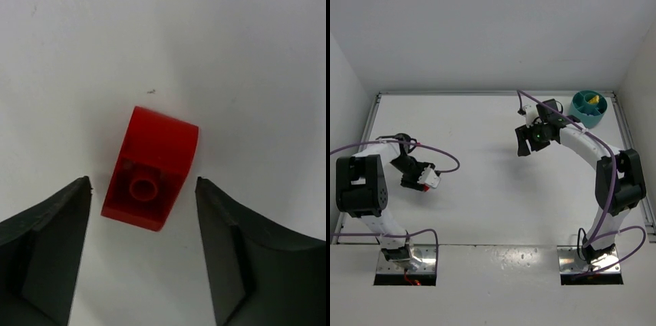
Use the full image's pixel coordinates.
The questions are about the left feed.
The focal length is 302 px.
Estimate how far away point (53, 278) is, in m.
0.096
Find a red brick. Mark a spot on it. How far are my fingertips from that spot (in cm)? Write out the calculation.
Where the fingertips would meet: pixel (142, 186), depth ~ 14.9 cm
Red brick: pixel (152, 168), depth ~ 14.0 cm
Ahead = object depth - fingertip depth = 14.0 - 14.9 = -0.9 cm
Right of the fingertips ~ 0.5 cm
Down from the fingertips ~ -1.0 cm
Distance = sqrt(ahead**2 + right**2 + down**2) = sqrt((-0.9)**2 + 0.5**2 + (-1.0)**2) = 1.4 cm
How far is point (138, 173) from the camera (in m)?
0.139
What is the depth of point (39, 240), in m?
0.085
